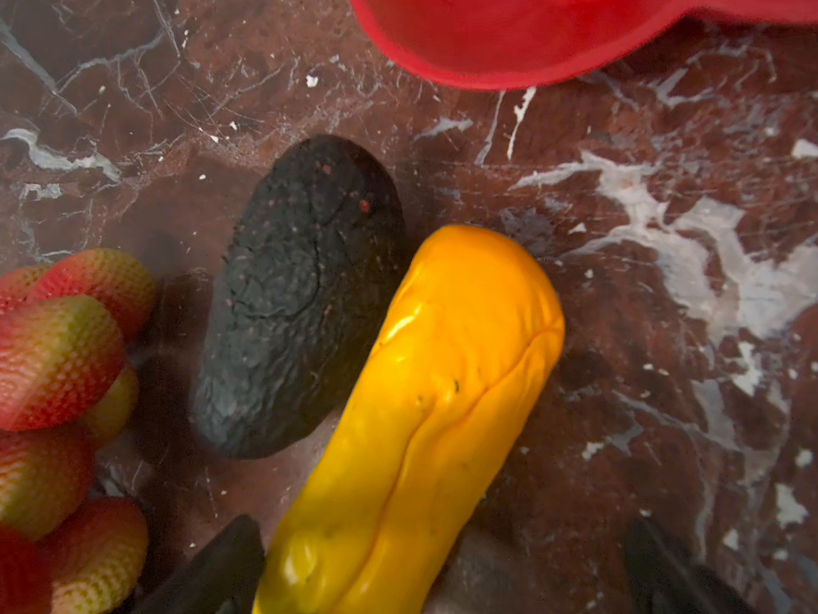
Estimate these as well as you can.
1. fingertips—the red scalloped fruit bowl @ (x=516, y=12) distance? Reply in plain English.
From the fingertips, the distance to the red scalloped fruit bowl @ (x=516, y=12) comes to 14.5 cm.
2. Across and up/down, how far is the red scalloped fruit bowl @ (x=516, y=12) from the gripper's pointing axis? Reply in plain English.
The alignment correction needed for the red scalloped fruit bowl @ (x=516, y=12) in the gripper's own frame is 2.7 cm right and 10.6 cm up.
